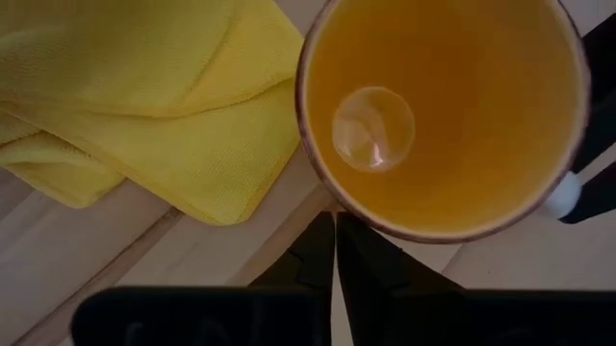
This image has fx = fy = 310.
In tool coordinates, the vertical delta from the gripper's pointing axis to the yellow cloth at pixel x=144, y=107 is 1.3 inches up.
To bring the fingertips to the mug at pixel x=443, y=115, the gripper must move 1.7 inches to the right, 1.4 inches up and 1.1 inches forward.
The lateral move that lines the hand up with the yellow cloth at pixel x=144, y=107 is 3.9 inches to the left.
